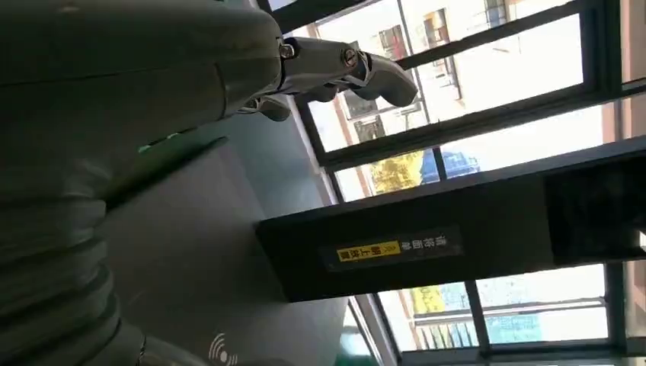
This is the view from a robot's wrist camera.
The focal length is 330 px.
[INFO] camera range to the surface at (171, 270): 12 inches.
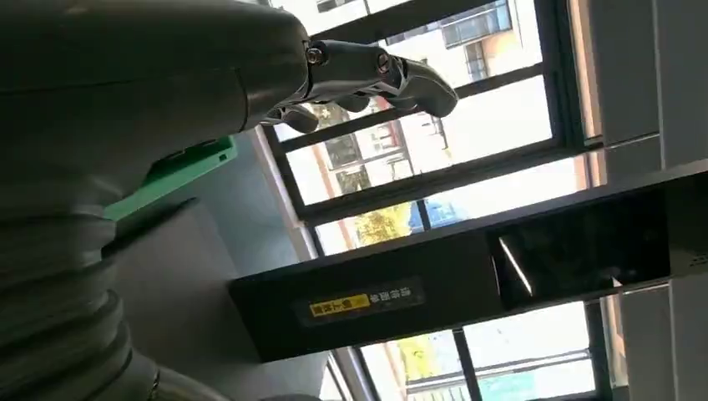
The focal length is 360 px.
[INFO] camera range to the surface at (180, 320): 16 inches.
